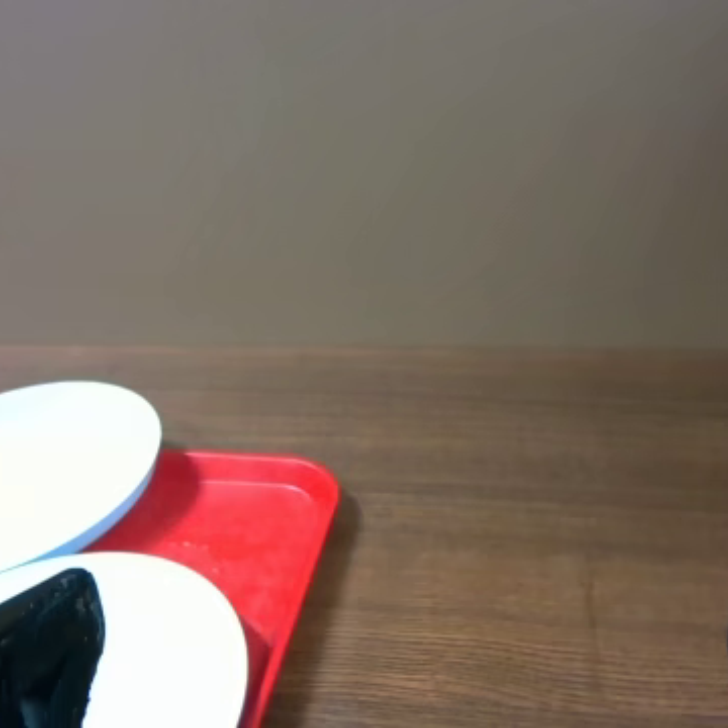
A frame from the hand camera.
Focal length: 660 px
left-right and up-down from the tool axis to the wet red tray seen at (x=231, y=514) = Left by 11.5 centimeters / down by 18.1 centimeters
